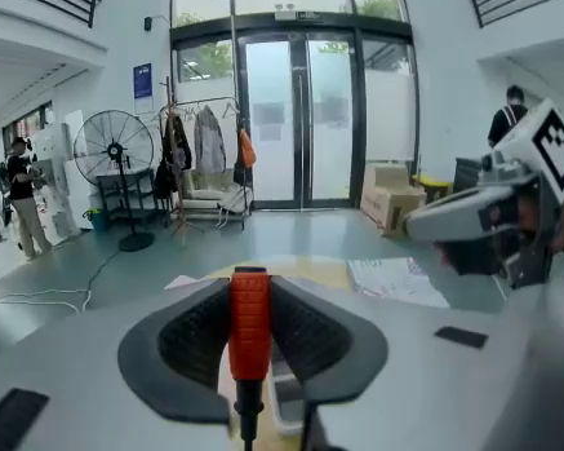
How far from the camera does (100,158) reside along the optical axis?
1.599 metres

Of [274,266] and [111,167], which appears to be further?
[111,167]

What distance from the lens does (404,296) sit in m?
0.349

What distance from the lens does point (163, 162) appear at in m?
1.956

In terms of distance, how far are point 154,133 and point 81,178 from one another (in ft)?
3.772

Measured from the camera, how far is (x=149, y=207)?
7.500ft

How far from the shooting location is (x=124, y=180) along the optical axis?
1544mm

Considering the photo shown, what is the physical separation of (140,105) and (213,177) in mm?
1471

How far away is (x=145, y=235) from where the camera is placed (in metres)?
1.897

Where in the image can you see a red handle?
(247,321)

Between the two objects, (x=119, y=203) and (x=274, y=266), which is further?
(x=119, y=203)

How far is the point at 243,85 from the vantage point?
2033mm

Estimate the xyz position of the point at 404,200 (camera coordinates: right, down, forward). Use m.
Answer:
(1.301, -0.214, 1.938)

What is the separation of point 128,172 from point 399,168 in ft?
10.925

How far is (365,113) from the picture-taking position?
2.247m

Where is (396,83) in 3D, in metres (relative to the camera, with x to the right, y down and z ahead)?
(1.712, -1.880, 2.141)

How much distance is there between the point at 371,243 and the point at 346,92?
189.1 centimetres

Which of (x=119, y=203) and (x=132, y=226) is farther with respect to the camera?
(x=119, y=203)
